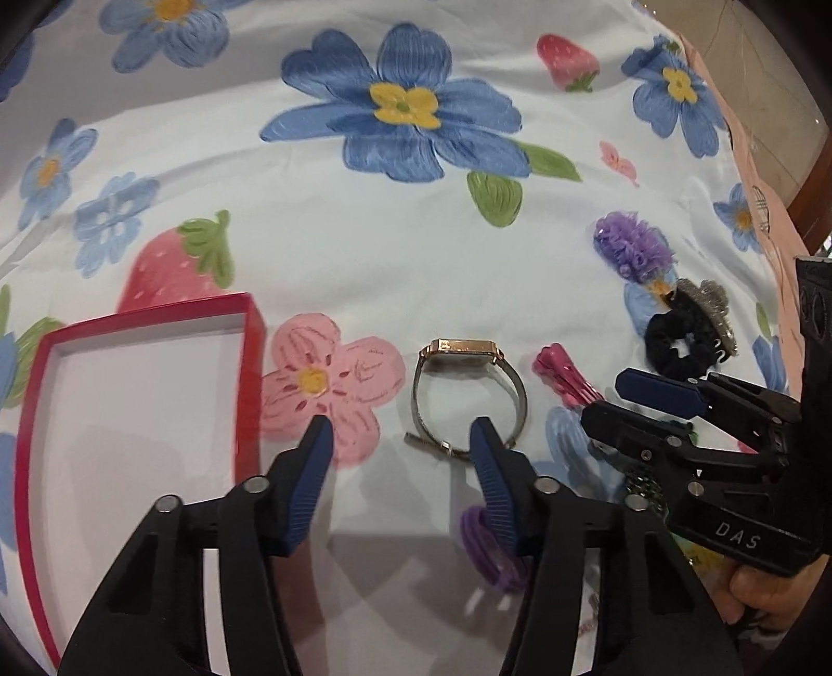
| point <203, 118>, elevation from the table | 2.0 cm |
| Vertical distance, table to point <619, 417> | 4.7 cm |
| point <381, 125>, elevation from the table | 0.0 cm |
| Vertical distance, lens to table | 15.2 cm |
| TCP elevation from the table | 2.0 cm |
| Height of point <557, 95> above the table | 3.9 cm |
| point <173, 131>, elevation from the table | 2.0 cm |
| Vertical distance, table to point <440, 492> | 0.0 cm |
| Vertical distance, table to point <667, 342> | 2.3 cm |
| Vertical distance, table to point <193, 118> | 2.3 cm |
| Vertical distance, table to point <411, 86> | 2.1 cm |
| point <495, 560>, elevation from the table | 2.2 cm |
